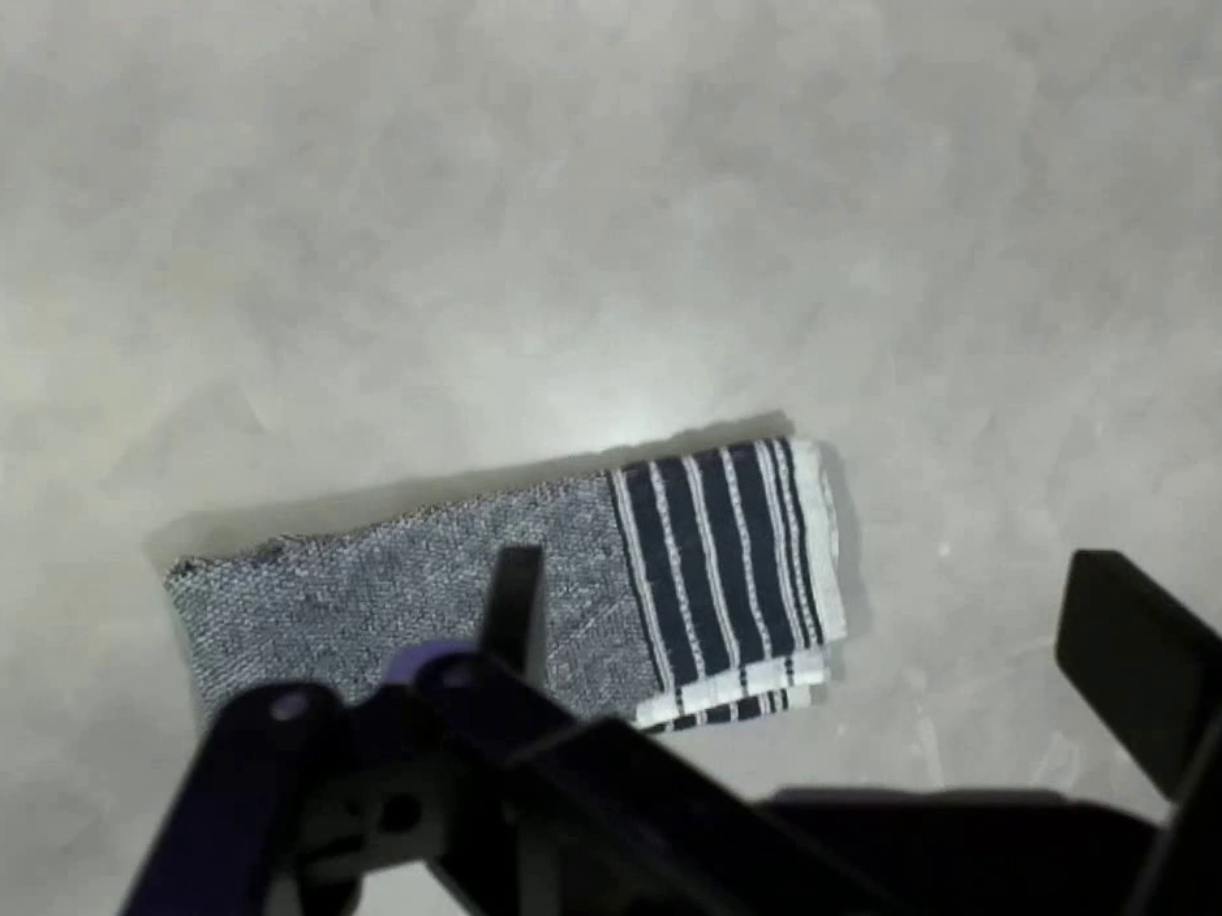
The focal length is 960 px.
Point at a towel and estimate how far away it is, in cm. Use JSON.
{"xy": [685, 538], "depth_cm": 49.7}
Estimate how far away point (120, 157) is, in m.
0.41
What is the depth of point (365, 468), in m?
0.47
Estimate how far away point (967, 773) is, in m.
0.64
